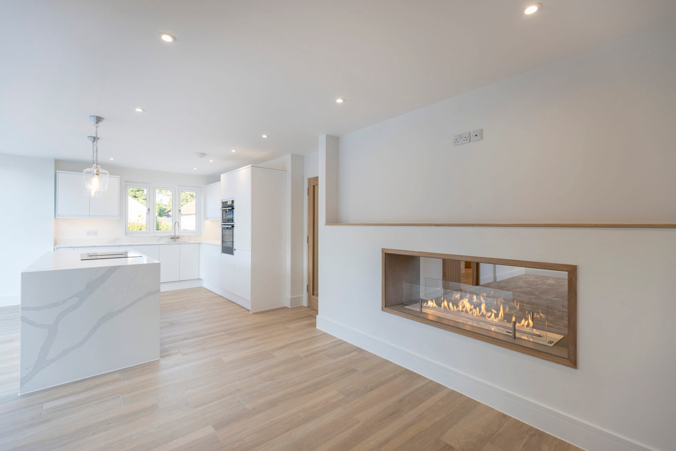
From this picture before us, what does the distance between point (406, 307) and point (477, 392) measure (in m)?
0.94

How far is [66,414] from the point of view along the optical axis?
213cm

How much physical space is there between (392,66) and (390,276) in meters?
1.91

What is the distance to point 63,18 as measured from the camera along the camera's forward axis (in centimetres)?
169

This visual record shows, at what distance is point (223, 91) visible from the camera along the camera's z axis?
2650mm

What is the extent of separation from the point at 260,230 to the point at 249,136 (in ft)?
4.83

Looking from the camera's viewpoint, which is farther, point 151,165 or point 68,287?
point 151,165

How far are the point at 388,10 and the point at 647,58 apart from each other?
162 centimetres

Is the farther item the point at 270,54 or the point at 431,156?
the point at 431,156

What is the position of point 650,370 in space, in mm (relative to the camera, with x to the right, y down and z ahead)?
(1696, 788, 1650)

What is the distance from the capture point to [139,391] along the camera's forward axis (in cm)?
243

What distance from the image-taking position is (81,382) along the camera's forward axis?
257cm

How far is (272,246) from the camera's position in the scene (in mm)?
4891

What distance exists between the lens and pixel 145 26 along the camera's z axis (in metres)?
1.78

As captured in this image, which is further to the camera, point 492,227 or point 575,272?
point 492,227

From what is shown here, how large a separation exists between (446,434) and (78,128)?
485cm

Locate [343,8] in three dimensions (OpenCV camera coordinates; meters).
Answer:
(0.03, -1.17, 1.64)

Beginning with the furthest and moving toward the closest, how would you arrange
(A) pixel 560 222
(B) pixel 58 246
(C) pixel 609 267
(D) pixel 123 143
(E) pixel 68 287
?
1. (B) pixel 58 246
2. (D) pixel 123 143
3. (E) pixel 68 287
4. (A) pixel 560 222
5. (C) pixel 609 267

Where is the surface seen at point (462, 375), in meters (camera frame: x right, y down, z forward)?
(1.00, 1.20, 2.43)

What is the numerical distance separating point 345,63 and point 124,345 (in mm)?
3134

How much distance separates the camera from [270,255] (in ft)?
15.9

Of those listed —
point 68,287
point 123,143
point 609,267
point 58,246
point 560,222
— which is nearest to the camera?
point 609,267

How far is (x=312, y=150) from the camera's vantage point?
4688 mm
